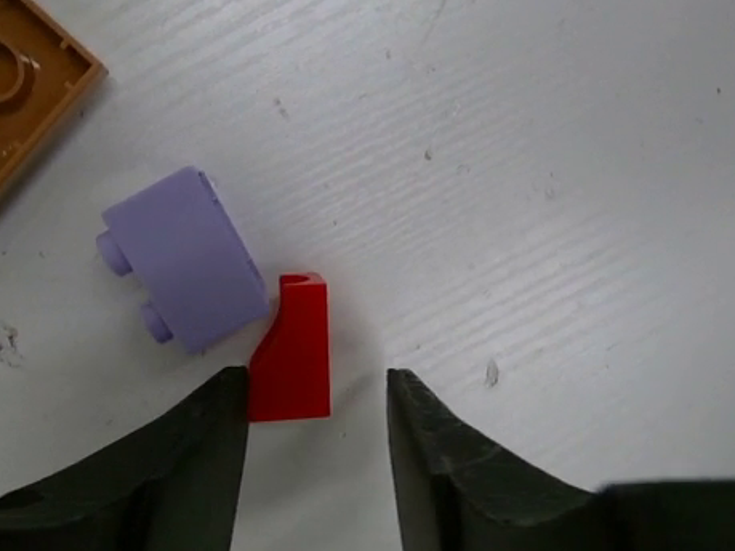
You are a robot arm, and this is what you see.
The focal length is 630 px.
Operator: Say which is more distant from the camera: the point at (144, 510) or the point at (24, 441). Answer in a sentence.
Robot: The more distant is the point at (24, 441).
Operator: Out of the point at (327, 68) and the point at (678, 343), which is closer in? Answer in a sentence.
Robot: It's the point at (327, 68).
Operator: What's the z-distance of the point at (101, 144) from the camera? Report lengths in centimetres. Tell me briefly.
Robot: Roughly 13.9 cm from the viewpoint.
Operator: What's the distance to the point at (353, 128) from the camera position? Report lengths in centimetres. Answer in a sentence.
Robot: It's roughly 15.1 cm from the lens.
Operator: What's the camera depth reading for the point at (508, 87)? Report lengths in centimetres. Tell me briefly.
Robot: About 15.7 cm from the camera.
